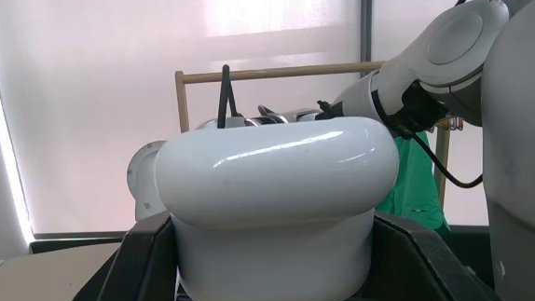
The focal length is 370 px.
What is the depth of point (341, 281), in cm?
9.0
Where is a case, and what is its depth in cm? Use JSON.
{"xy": [273, 211], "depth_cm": 7.7}
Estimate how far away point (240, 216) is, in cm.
7.8
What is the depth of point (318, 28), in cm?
106.7
